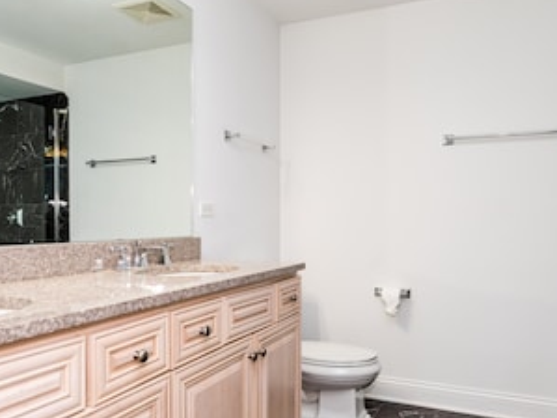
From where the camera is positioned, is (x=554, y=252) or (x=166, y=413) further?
(x=554, y=252)

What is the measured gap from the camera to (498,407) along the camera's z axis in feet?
8.33

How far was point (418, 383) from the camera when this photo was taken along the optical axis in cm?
272

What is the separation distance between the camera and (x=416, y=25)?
109 inches

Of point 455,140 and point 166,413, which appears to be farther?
point 455,140

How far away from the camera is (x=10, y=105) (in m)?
1.56

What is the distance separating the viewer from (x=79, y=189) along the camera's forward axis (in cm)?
178

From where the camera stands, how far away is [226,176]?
8.22ft

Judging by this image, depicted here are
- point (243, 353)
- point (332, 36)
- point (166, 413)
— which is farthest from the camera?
point (332, 36)

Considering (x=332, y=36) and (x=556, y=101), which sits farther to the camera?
(x=332, y=36)

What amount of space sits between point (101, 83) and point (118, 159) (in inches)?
11.6

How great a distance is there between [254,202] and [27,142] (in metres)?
1.37

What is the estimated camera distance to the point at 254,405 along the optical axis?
167 centimetres

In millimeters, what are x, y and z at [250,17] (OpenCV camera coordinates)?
(-156, -1066, 2762)

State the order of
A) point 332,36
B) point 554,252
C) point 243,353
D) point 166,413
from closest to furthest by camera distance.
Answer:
point 166,413
point 243,353
point 554,252
point 332,36

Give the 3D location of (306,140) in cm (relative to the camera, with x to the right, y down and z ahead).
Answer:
(17, -42, 303)

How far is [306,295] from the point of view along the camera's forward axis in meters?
3.02

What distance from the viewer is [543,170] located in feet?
8.23

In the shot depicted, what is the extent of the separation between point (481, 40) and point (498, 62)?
155 millimetres

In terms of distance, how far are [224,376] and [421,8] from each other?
2.29 meters

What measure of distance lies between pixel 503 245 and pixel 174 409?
1993 mm

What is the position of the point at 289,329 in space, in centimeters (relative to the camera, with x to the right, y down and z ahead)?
(5, 49, 196)

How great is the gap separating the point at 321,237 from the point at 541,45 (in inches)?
61.3
